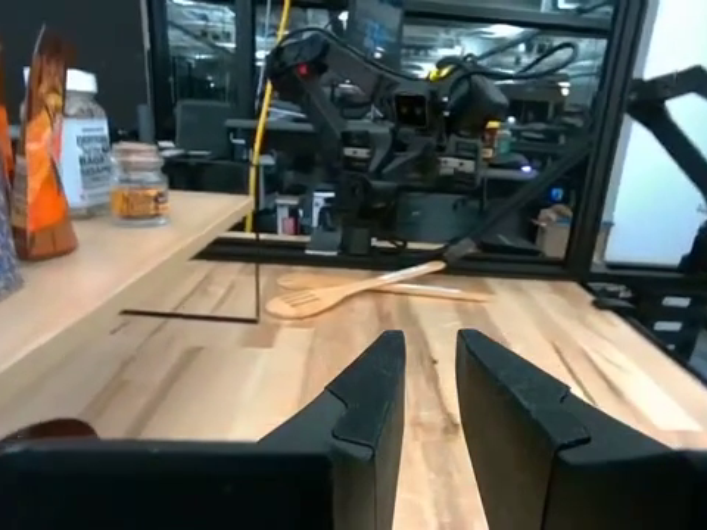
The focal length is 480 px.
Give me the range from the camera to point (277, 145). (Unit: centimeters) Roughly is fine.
120 centimeters.

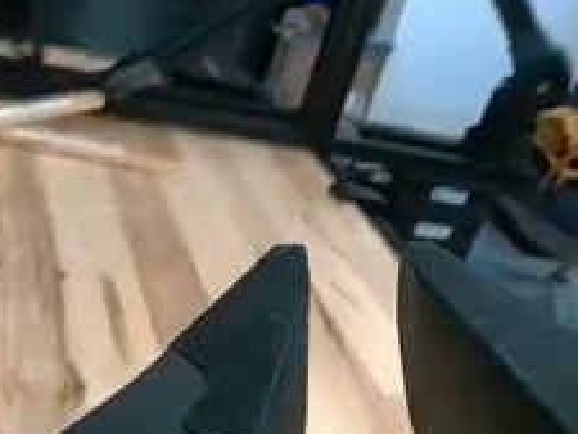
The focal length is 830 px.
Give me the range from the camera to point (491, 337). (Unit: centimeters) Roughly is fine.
8 centimeters.

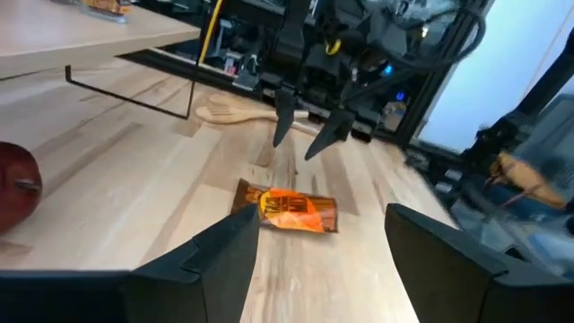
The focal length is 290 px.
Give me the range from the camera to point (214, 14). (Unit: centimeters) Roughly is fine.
99 centimeters.

